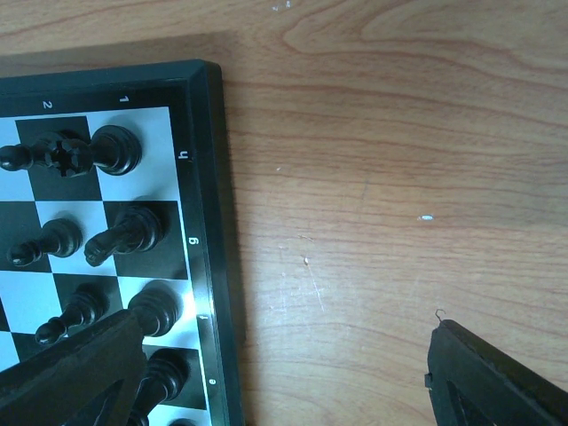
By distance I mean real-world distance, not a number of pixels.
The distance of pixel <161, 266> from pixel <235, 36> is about 9 centimetres.
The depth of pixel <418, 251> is 13 centimetres.
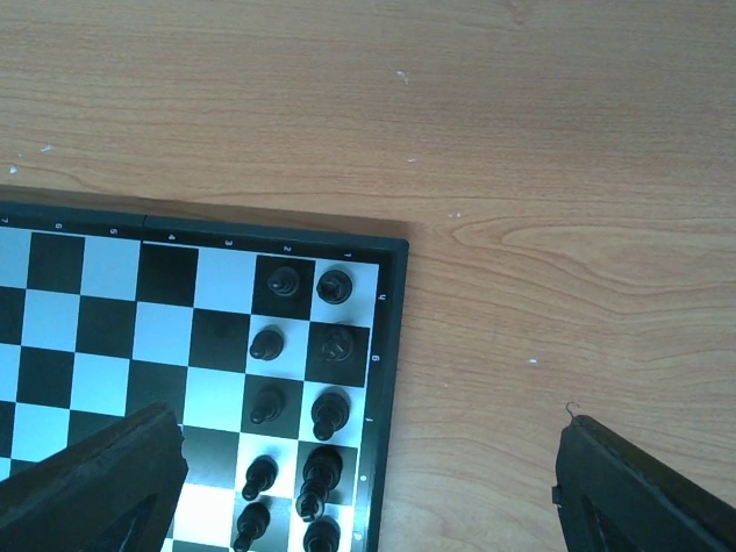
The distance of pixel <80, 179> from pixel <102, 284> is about 7 centimetres.
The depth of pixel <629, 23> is 24 centimetres.
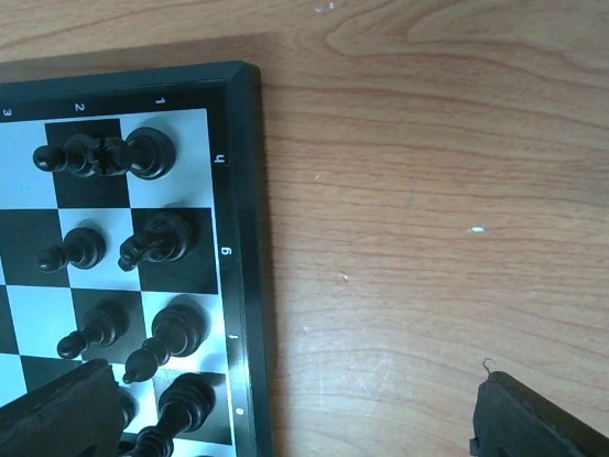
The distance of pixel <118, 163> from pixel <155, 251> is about 3 centimetres.
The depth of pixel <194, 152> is 14 centimetres.
